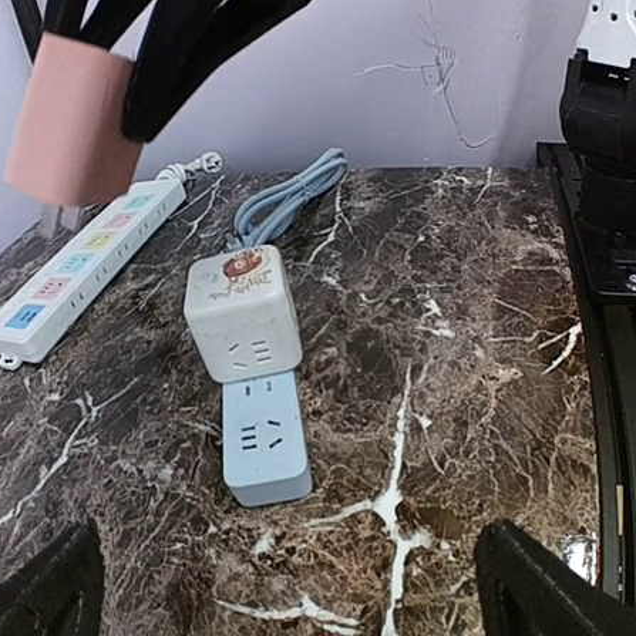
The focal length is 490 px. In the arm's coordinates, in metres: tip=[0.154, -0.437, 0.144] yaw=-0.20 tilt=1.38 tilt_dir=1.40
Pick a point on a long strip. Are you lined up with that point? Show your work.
Long strip: at (83, 266)
Spot straight below the gripper: below the image
Offset right in the image ≈ -0.225 m
Offset up in the image ≈ 0.346 m
Image right, in the arm's axes = (cos(yaw), sin(yaw)) = (cos(-0.20), sin(-0.20)) = (0.980, -0.199)
Image up, in the arm's axes = (-sin(yaw), cos(yaw)) = (0.199, 0.980)
Move = offset right × image right + offset up × image up = -0.225 × (0.980, -0.199) + 0.346 × (0.199, 0.980) = (-0.152, 0.384) m
Target = tip + move = (0.154, -0.437) + (-0.152, 0.384) = (0.002, -0.053) m
Distance to move = √((-0.152)² + 0.384²) = 0.413 m
Lined up (within 0.02 m)? 0.413 ≥ 0.02, so no
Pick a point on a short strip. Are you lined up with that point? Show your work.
Short strip: at (265, 444)
Spot straight below the gripper: below the image
Offset right in the image ≈ -0.034 m
Offset up in the image ≈ 0.113 m
Image right, in the arm's axes = (cos(yaw), sin(yaw)) = (cos(-0.20), sin(-0.20)) = (0.980, -0.199)
Image up, in the arm's axes = (-sin(yaw), cos(yaw)) = (0.199, 0.980)
Move = offset right × image right + offset up × image up = -0.034 × (0.980, -0.199) + 0.113 × (0.199, 0.980) = (-0.011, 0.118) m
Target = tip + move = (0.154, -0.437) + (-0.011, 0.118) = (0.143, -0.319) m
Distance to move = √((-0.011)² + 0.118²) = 0.119 m
Lined up (within 0.02 m)? 0.119 ≥ 0.02, so no
